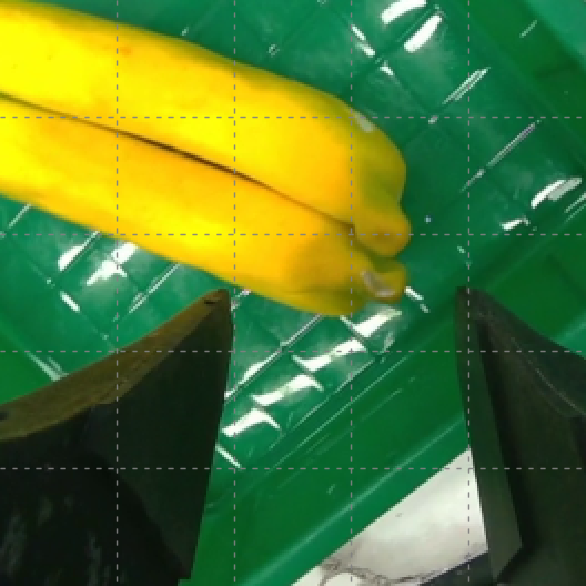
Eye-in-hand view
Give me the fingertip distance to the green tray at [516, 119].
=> 101 millimeters.
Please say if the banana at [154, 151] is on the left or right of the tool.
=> Left.
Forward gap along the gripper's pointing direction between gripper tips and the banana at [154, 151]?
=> 62 millimeters.
